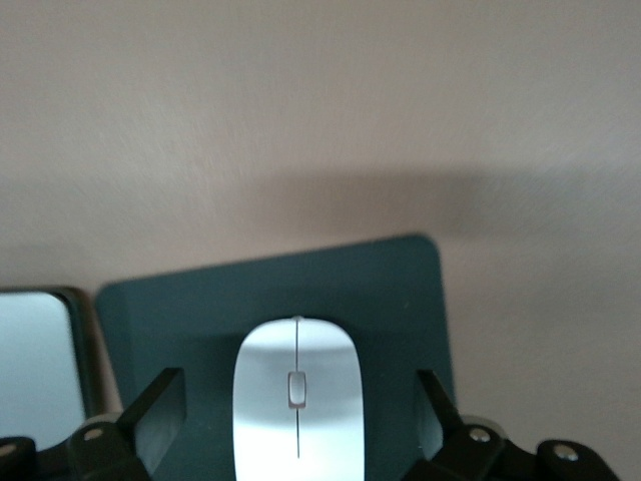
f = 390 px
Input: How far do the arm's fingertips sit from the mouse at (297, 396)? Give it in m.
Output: 0.003 m
